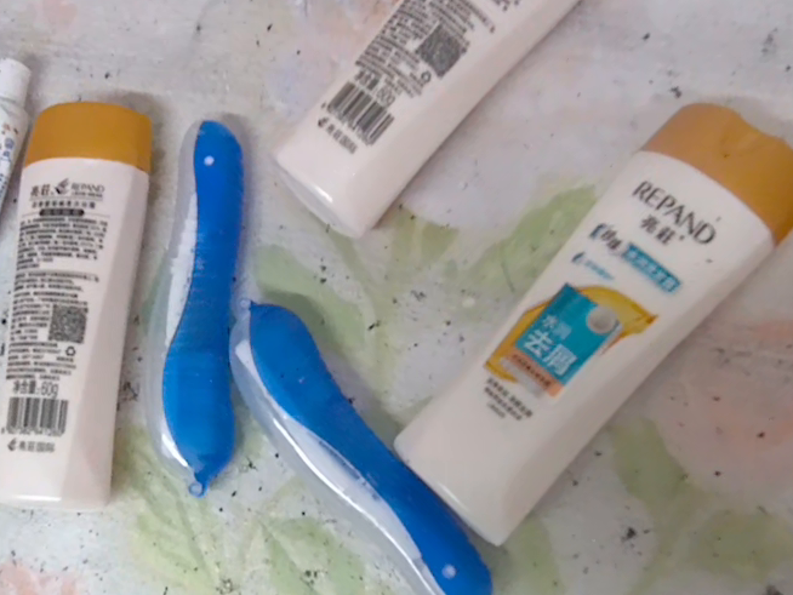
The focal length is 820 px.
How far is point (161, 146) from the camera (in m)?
0.272
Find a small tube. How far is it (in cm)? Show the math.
Location: (81, 179)
Edges: (47, 506), (95, 103)
Apparent size = sqrt((95 - 47)**2 + (506 - 103)**2) = 406 px
Actual size ~ 11.7 cm
Depth = focal length * actual size / apparent size = 820 * 11.7 / 406 = 23.6 cm
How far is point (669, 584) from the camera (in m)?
0.216
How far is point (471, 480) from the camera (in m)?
0.207
